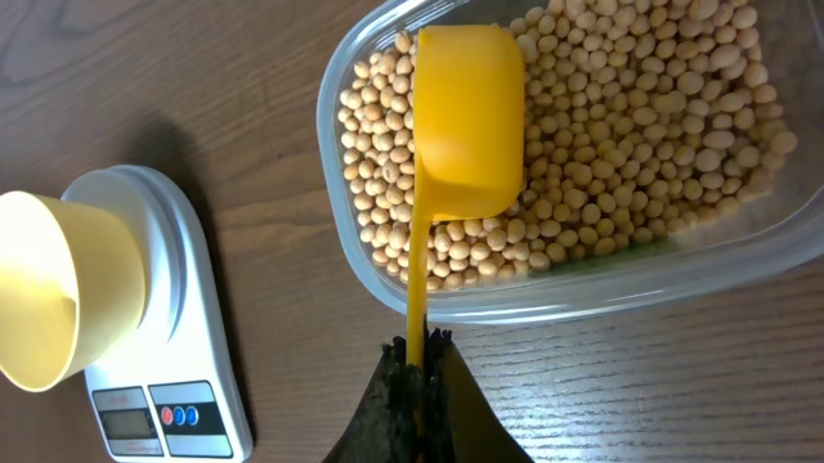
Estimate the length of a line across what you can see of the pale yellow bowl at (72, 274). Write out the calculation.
Real size: about 9.7 cm
Opposite edges: (73, 203), (73, 373)
Apparent size = 373 - 203 = 170 px
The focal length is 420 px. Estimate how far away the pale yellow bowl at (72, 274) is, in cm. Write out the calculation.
Depth = focal length * real size / apparent size = 420 * 9.7 / 170 = 24.0 cm
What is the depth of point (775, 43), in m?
0.123
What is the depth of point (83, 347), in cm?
22.9
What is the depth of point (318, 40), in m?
0.249
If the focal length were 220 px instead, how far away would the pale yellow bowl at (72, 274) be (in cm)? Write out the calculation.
Depth = focal length * real size / apparent size = 220 * 9.7 / 170 = 12.6 cm
